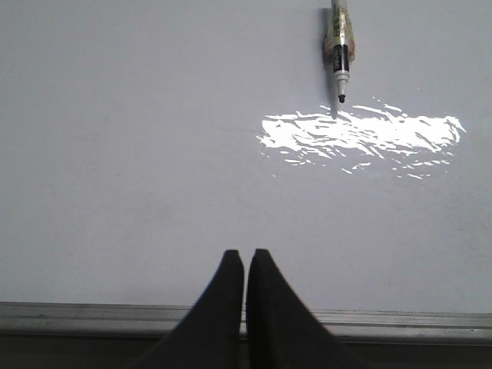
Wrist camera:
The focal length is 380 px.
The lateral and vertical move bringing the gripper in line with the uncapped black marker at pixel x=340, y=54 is nine centimetres right and five centimetres up.
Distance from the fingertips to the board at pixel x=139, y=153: twenty-three centimetres.
